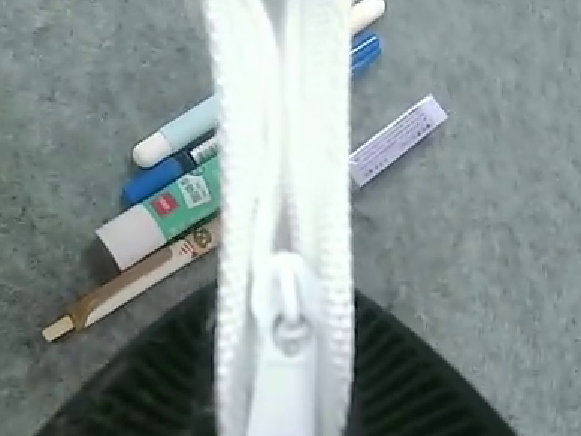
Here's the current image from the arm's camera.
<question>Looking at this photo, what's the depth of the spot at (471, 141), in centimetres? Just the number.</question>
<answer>33.1</answer>
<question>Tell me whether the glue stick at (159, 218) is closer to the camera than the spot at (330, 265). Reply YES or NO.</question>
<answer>NO</answer>
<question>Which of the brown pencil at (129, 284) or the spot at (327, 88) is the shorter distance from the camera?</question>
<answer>spot at (327, 88)</answer>
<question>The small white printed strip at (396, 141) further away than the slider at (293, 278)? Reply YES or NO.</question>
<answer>YES</answer>
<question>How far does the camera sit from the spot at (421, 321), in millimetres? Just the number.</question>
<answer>320</answer>
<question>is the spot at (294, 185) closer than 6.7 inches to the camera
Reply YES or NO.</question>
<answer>YES</answer>
